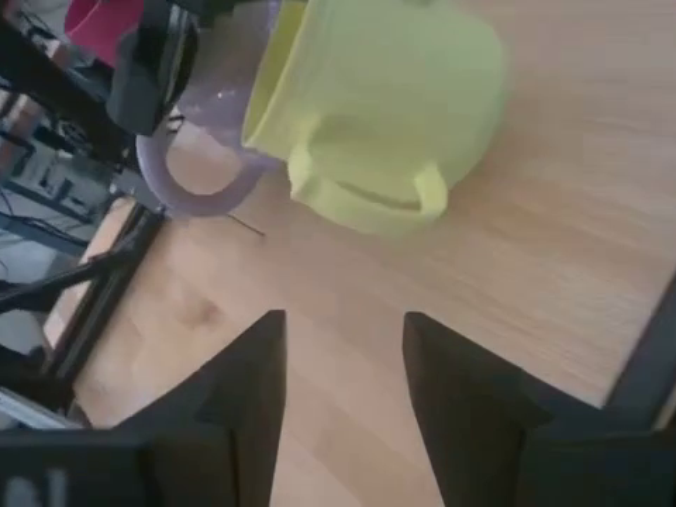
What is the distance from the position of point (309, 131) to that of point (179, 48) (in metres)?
0.072

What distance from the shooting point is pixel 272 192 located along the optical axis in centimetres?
55.7

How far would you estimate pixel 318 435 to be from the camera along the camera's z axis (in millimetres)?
395

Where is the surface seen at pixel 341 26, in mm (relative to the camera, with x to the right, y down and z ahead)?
(1, -85, 171)

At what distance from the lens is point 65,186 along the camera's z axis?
8.635 feet

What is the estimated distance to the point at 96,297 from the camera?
66.9cm

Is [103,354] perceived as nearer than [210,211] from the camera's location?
No

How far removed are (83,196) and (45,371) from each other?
2351 millimetres

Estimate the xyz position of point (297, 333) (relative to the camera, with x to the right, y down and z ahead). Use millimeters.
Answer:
(-40, 78, 452)

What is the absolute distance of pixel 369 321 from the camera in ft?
1.339

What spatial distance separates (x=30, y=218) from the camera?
1.744m

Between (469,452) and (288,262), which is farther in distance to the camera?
(288,262)

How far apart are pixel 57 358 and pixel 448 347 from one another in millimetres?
739

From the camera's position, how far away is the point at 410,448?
1.133 ft

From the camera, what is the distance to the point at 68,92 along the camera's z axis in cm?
46.6

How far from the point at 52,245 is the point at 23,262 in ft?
0.538

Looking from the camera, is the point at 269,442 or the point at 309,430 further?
the point at 309,430
